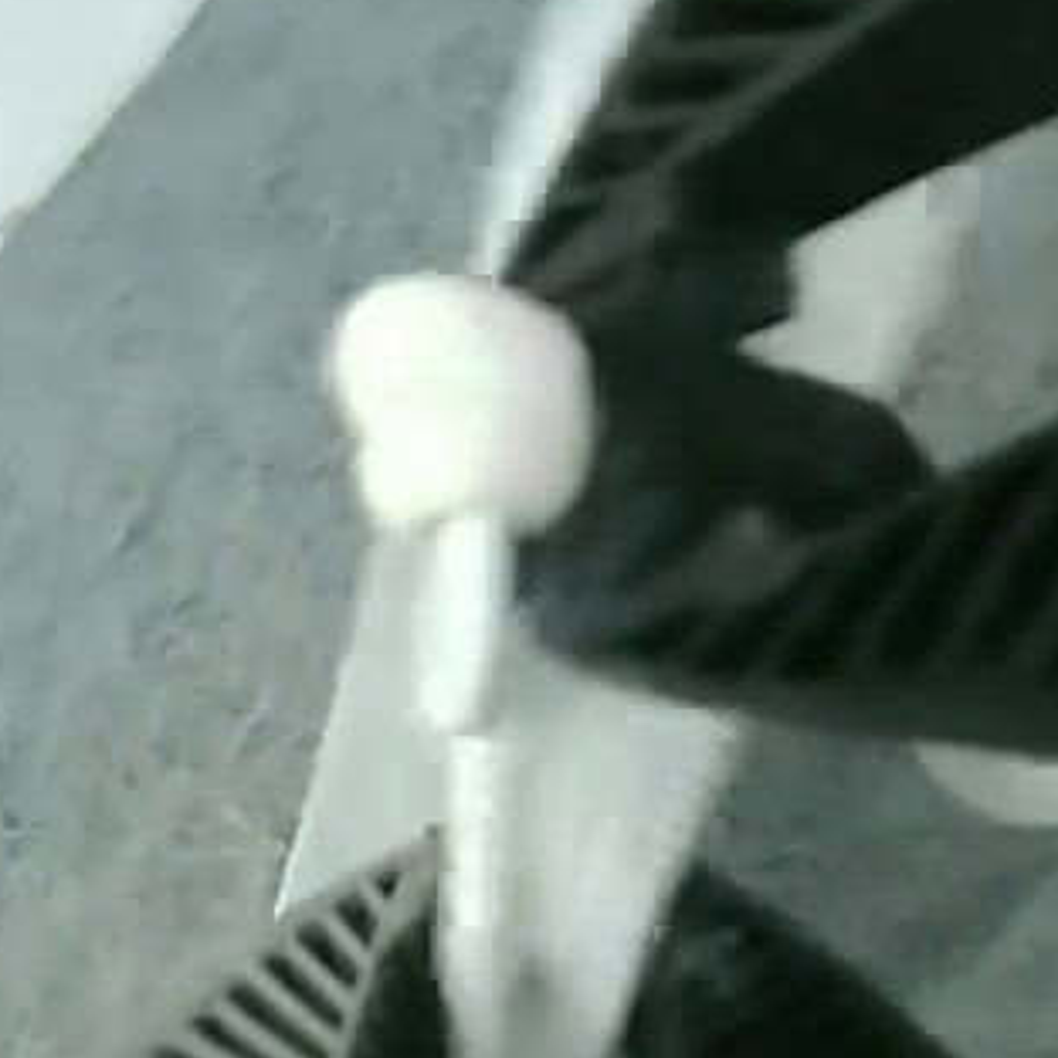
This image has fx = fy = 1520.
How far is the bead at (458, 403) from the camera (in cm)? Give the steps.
Actual size ~ 1.3 cm
Endpoints: (456, 512), (462, 274)
Apparent size = sqrt((462 - 456)**2 + (512 - 274)**2) = 238 px
Depth = focal length * actual size / apparent size = 1520 * 1.3 / 238 = 8.3 cm
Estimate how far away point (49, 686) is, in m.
0.355
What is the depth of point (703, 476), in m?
0.085
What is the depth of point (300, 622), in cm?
32.3
